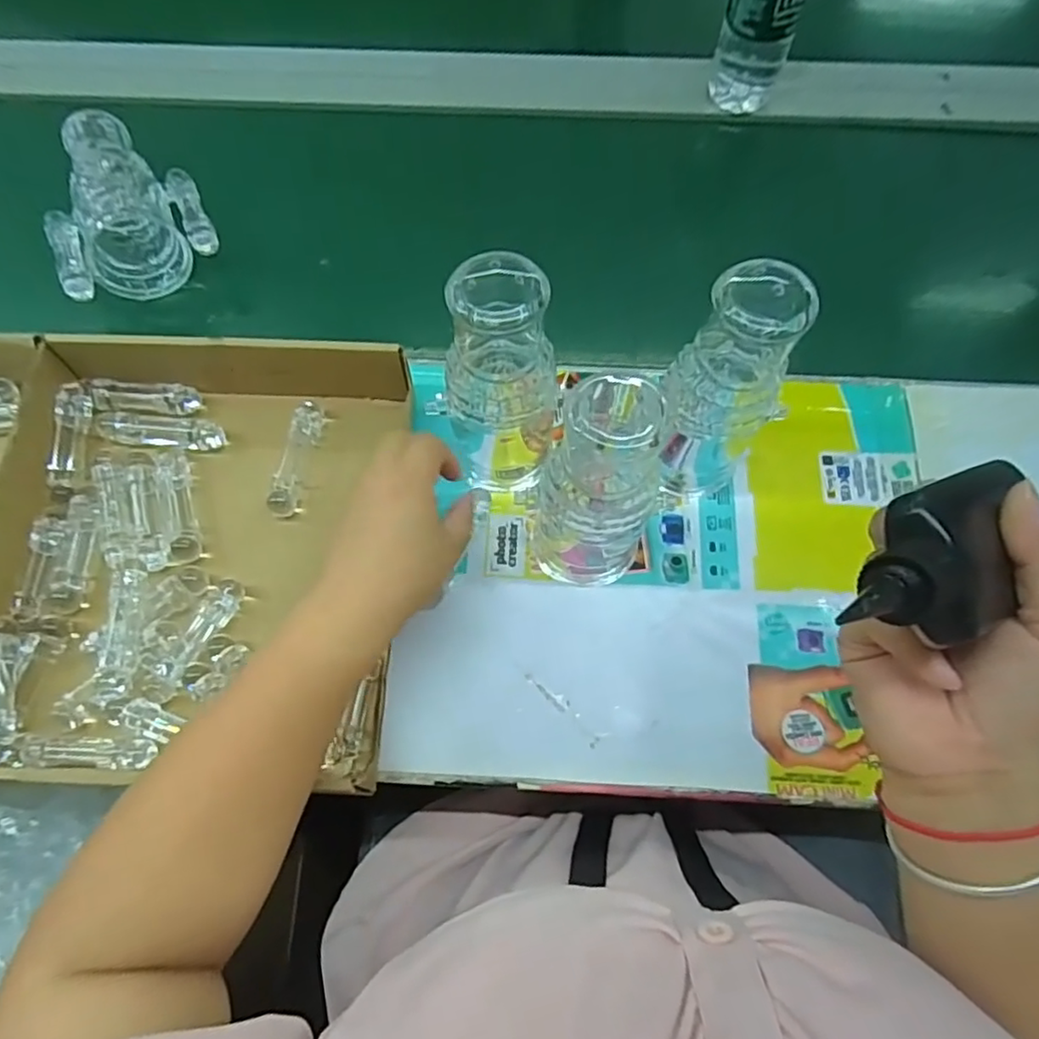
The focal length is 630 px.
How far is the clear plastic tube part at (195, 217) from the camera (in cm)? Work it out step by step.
Edge pixels: (171, 168), (210, 256)
Actual size ≈ 8.3 cm
Size in pixels = √((210 − 171)² + (256 − 168)²) = 96 px
Distance = focal length × actual size ÷ size in pixels = 630 × 8.3 ÷ 96 = 54.5 cm
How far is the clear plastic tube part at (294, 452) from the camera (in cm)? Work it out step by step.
Edge pixels: (314, 402), (280, 518)
Actual size ≈ 9.3 cm
Size in pixels = √((314 − 280)² + (518 − 402)²) = 121 px
Distance = focal length × actual size ÷ size in pixels = 630 × 9.3 ÷ 121 = 48.4 cm
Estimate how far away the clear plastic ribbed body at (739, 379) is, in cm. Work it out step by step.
Edge pixels: (790, 265), (665, 494)
Actual size ≈ 17.1 cm
Size in pixels = √((790 − 665)² + (494 − 265)²) = 261 px
Distance = focal length × actual size ÷ size in pixels = 630 × 17.1 ÷ 261 = 41.3 cm
